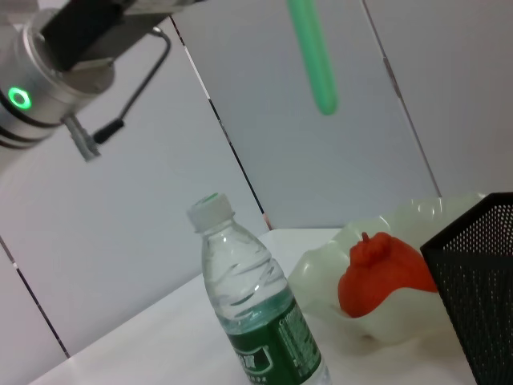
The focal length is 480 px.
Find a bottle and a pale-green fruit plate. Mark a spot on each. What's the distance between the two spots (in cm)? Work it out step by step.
Bottle: pixel (256, 313), depth ≈ 35.1 cm
Pale-green fruit plate: pixel (321, 273), depth ≈ 52.2 cm
Offset across the image ≈ 6.7 cm
Depth offset = 52.2 − 35.1 = 17.1 cm
Total distance = √(offset across the image² + depth offset²) = √(6.7² + 17.1²) = 18.4 cm
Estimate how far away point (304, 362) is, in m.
0.362
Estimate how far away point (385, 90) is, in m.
0.571
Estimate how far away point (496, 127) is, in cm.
48.7
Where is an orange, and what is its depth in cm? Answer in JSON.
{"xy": [377, 273], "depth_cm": 42.9}
